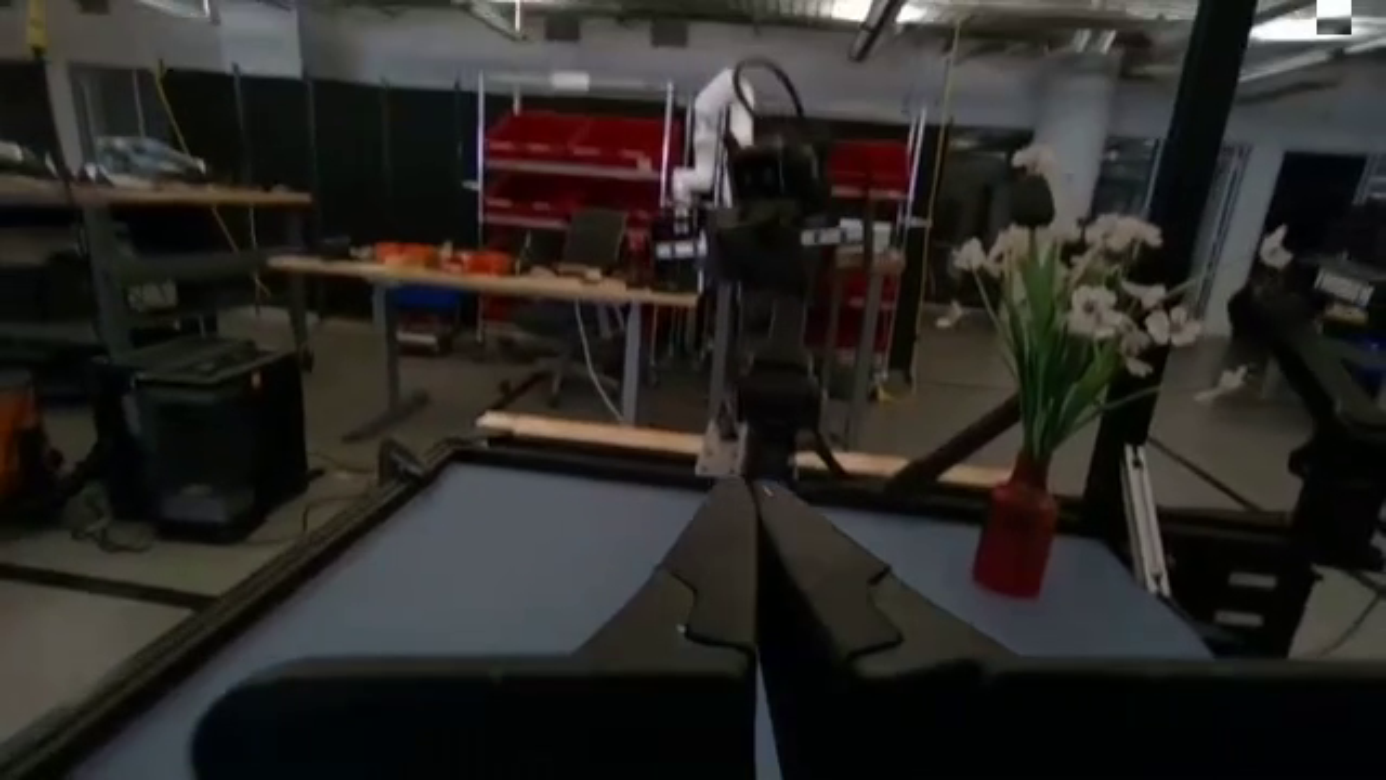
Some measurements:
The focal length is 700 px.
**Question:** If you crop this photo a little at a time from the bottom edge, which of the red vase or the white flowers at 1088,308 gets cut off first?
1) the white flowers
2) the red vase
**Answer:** 2

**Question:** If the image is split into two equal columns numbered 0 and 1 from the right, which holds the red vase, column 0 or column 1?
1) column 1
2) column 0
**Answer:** 2

